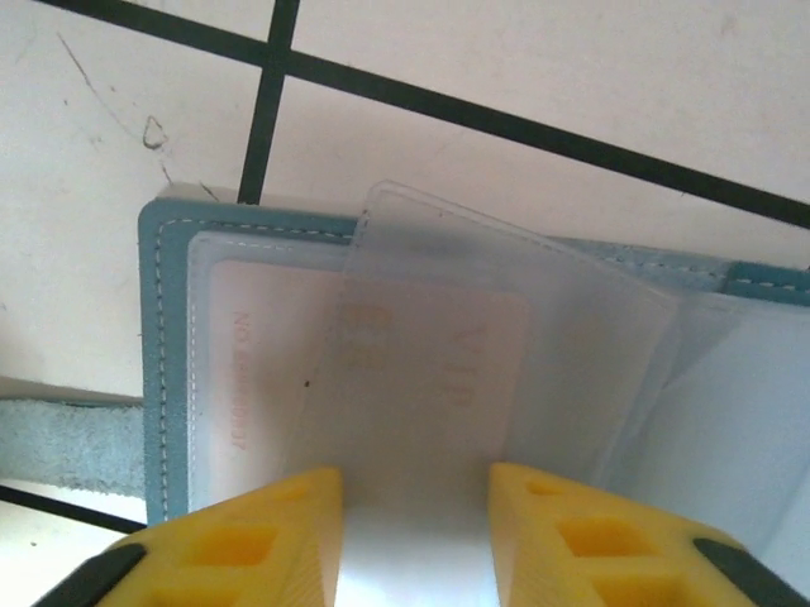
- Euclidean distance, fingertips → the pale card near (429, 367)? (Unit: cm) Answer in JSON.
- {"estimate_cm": 2.4}
